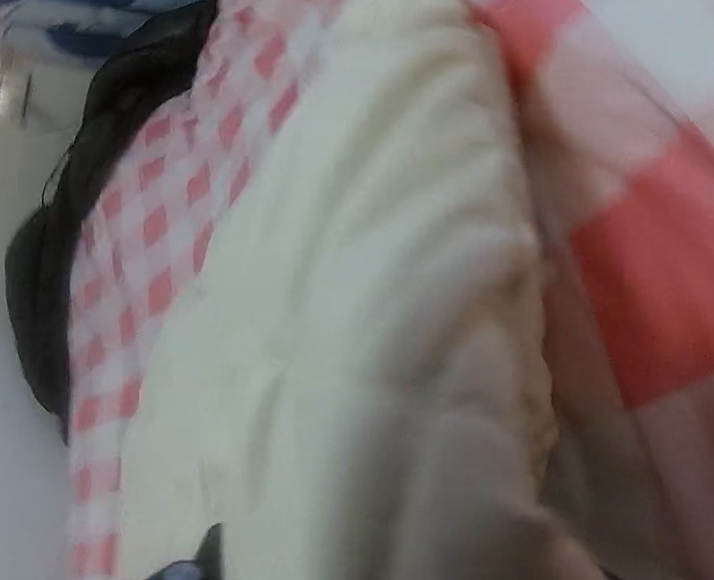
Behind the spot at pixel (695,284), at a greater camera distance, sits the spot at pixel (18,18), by 62.3 centimetres.
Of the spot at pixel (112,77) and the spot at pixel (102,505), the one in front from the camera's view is the spot at pixel (102,505).
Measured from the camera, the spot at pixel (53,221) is 84.5 centimetres away.
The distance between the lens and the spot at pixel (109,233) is 78.1 centimetres.
